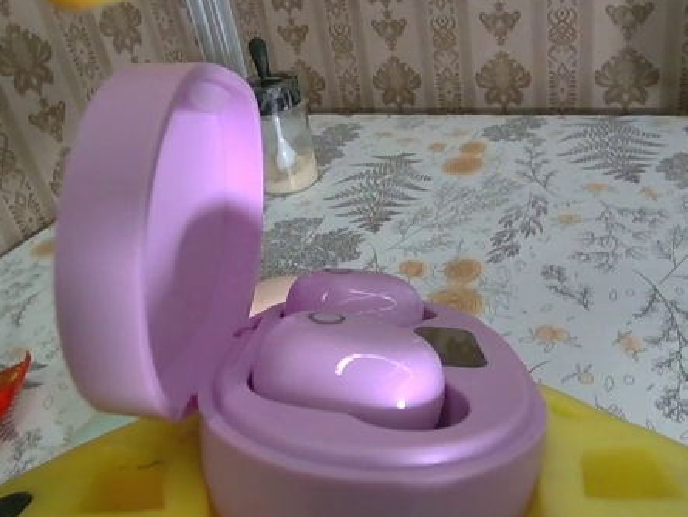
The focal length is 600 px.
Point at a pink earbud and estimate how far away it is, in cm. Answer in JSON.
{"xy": [368, 369], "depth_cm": 6.1}
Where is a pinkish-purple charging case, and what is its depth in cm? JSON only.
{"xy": [317, 489], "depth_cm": 5.2}
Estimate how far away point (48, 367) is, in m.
0.42
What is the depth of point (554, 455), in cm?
6.6
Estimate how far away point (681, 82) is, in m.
0.66
